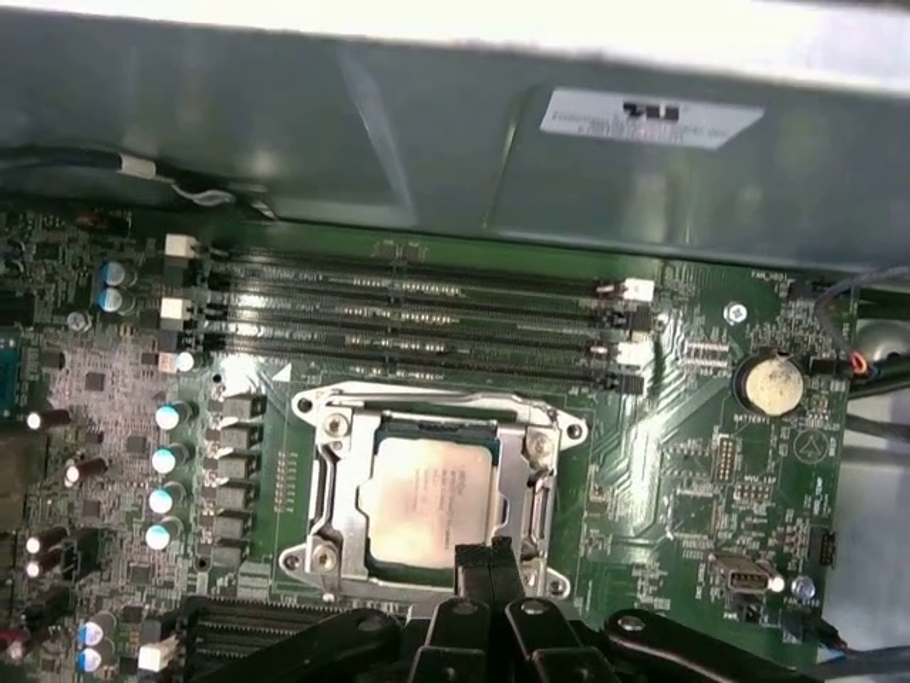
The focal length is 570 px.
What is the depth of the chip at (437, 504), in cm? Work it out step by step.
True span ~ 4.4 cm
Edge pixels: (358, 498), (488, 508)
Span in the image = sqrt((488 - 358)**2 + (508 - 498)**2) = 130 px
Depth = focal length * true span / span in the image = 570 * 4.4 / 130 = 19.3 cm
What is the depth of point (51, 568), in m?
0.191
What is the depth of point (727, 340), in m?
0.197
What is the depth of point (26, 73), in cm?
9.6
